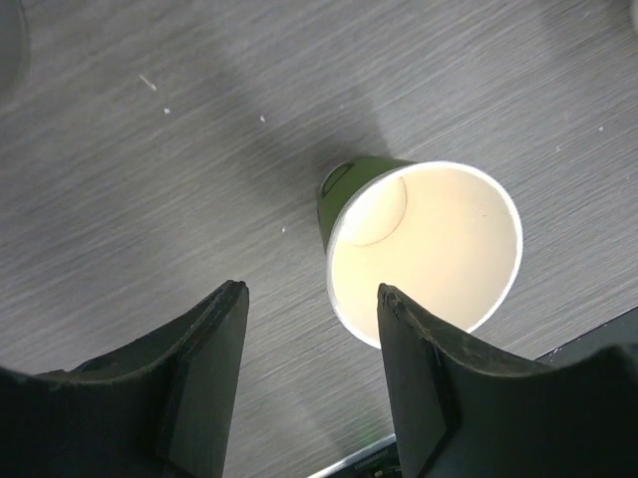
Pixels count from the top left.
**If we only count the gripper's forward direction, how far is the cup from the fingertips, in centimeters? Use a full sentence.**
In the pointing direction, the distance still to close between the jaws and the cup is 6.9 centimetres.

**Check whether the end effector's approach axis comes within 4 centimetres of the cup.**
No.

